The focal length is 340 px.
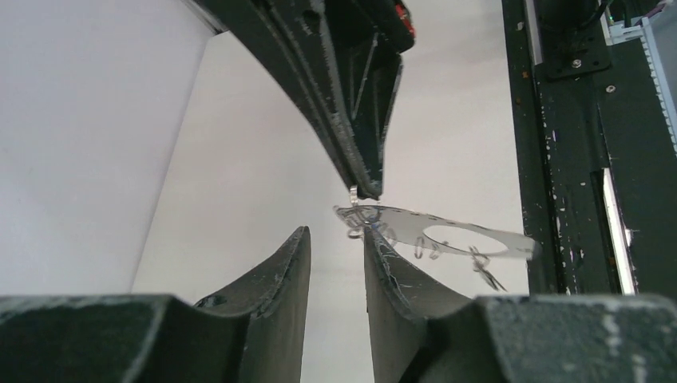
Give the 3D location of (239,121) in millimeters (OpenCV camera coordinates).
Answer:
(-213, -151, 727)

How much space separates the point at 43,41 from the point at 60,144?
17.7 cm

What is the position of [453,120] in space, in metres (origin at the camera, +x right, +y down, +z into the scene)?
(0.167, -0.108, 0.508)

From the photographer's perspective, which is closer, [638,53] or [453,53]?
[638,53]

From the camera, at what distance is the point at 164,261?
26.39 inches

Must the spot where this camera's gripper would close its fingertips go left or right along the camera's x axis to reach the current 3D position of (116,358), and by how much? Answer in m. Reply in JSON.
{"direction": "left", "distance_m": 0.018}

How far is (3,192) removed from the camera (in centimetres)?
52.3

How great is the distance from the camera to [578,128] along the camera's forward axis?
422 mm

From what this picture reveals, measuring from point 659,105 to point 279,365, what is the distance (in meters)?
0.516

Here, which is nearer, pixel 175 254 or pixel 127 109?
pixel 175 254

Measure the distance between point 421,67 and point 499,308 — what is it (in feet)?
1.937

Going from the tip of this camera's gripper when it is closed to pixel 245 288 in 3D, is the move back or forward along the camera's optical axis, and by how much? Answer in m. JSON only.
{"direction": "back", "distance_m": 0.067}

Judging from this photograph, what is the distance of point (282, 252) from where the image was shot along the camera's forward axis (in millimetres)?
111

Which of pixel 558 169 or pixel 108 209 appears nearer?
pixel 558 169

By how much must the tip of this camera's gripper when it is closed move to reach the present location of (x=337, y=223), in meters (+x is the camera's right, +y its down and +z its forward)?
(-0.003, 0.029, 0.381)

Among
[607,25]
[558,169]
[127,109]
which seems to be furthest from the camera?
[127,109]

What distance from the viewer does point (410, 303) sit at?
70 millimetres

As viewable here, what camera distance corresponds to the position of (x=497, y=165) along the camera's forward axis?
0.455 meters

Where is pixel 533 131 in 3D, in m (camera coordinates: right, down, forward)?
(0.259, -0.083, 0.457)

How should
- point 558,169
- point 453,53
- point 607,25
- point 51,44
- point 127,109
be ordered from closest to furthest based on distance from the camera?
point 558,169, point 607,25, point 453,53, point 51,44, point 127,109

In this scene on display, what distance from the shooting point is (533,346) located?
0.031 meters

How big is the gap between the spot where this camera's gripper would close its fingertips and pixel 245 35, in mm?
96

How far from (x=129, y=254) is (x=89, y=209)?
11.8 centimetres

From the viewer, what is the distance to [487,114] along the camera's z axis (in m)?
0.488

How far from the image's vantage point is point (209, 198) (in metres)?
0.681

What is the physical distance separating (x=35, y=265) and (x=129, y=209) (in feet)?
0.590

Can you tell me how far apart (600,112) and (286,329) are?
490 mm
